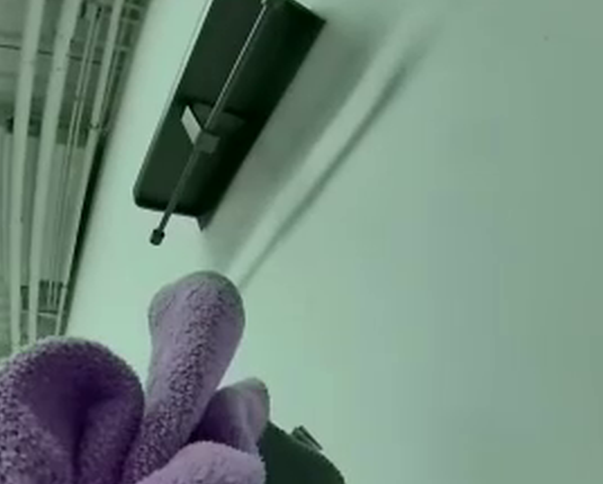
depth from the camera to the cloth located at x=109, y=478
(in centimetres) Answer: 6.1 cm
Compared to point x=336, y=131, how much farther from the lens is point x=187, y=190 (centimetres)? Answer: 12.3 cm
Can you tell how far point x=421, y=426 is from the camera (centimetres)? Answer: 18.4 cm
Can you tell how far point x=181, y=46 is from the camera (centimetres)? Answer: 73.6 cm
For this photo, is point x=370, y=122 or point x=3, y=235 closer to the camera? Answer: point x=370, y=122
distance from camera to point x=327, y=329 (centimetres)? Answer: 25.7 cm
